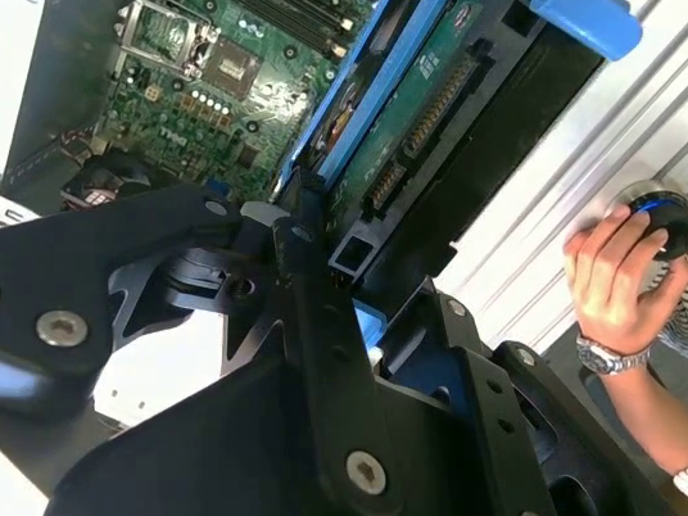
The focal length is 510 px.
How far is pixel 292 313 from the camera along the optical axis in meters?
0.092

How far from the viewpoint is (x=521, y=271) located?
55.3 centimetres

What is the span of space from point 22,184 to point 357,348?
37.2 centimetres

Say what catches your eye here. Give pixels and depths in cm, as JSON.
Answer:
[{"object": "slatted table", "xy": [591, 139], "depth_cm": 47.3}, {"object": "black knob", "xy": [661, 221], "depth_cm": 46.4}]

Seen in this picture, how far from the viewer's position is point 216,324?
1.988 ft

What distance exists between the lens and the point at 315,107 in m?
0.445

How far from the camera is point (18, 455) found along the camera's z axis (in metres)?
0.060

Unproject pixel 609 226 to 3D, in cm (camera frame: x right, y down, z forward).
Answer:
(24.6, -2.9, 48.2)

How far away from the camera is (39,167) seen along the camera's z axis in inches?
15.06

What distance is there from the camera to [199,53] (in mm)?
427

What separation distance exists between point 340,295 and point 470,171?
41mm

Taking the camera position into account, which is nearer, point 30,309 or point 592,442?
point 30,309

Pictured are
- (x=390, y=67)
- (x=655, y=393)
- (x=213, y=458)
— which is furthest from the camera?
(x=655, y=393)

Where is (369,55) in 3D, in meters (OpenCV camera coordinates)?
(0.009, -0.072, 0.179)

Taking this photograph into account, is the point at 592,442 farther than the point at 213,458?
Yes

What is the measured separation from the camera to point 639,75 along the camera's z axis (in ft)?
1.451

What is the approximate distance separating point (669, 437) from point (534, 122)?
2.152 ft
